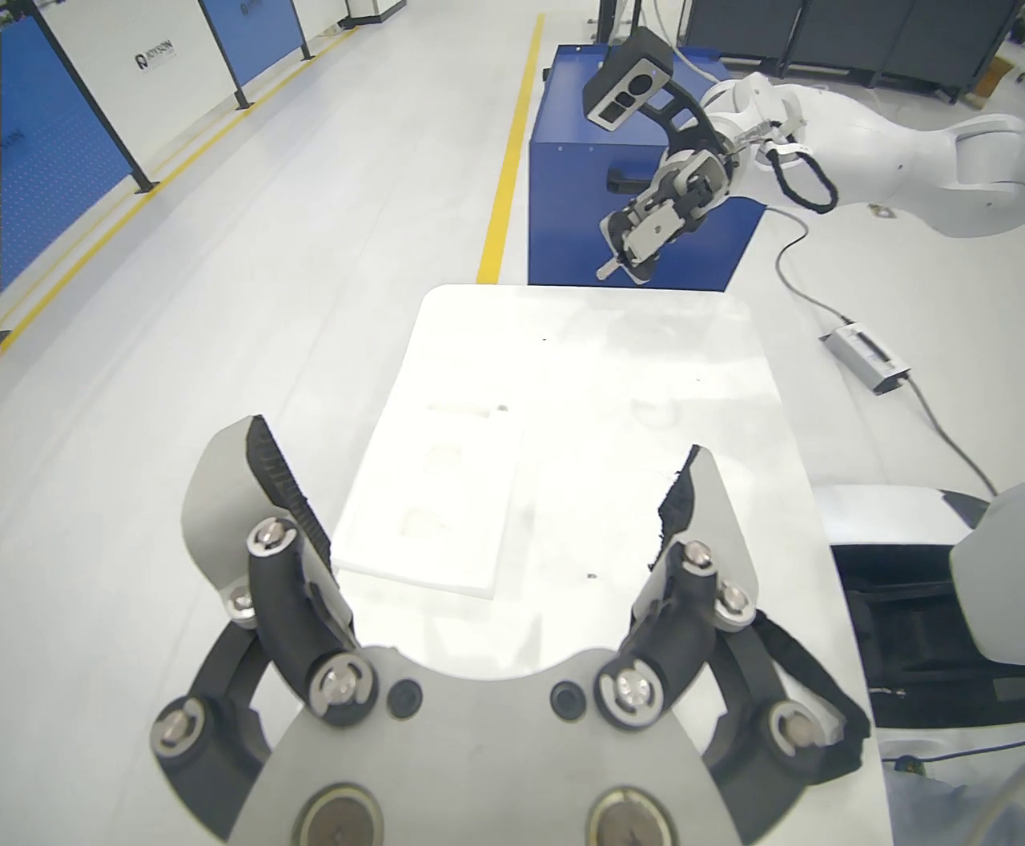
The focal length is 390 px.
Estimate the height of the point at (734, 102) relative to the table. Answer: 13.7 inches.
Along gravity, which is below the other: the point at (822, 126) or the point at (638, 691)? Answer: The point at (822, 126).
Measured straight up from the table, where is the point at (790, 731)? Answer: 15.5 inches.
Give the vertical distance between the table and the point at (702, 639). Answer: 15.5 inches.
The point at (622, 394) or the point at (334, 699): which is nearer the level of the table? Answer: The point at (622, 394).
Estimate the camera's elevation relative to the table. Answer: 18.8 inches.
